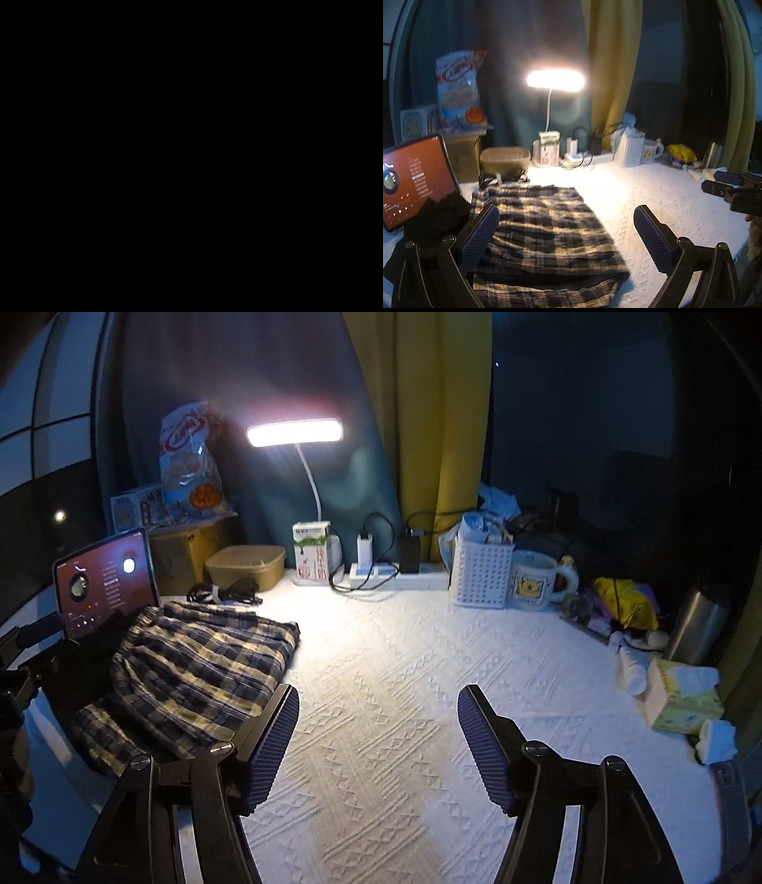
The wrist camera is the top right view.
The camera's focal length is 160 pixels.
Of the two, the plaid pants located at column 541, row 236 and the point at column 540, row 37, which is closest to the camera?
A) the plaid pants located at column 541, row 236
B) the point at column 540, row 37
A)
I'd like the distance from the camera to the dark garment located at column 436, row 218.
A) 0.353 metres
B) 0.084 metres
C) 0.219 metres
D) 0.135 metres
C)
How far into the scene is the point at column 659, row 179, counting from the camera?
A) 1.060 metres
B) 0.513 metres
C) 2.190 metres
B)
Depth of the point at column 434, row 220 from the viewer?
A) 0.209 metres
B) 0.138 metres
A)
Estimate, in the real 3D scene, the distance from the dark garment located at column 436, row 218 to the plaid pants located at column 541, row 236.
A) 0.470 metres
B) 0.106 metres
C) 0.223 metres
C)
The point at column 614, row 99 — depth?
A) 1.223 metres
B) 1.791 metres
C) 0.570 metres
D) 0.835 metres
C)
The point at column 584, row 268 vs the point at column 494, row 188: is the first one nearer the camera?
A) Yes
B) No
A)
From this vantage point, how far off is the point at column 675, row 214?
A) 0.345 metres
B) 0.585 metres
A)
